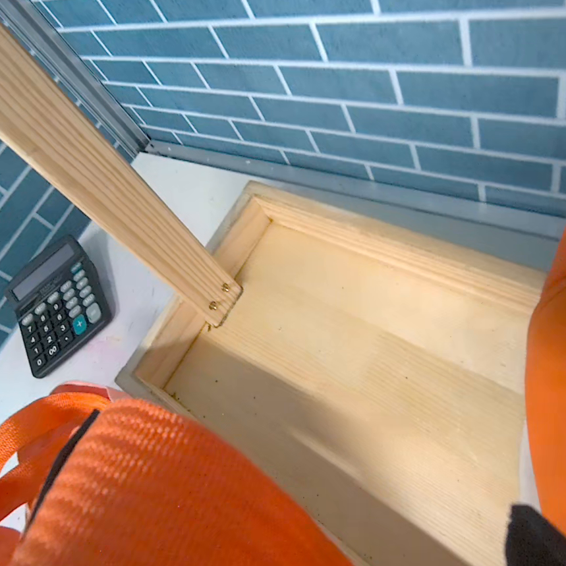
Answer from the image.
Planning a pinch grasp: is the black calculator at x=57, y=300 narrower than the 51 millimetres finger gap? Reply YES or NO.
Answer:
NO
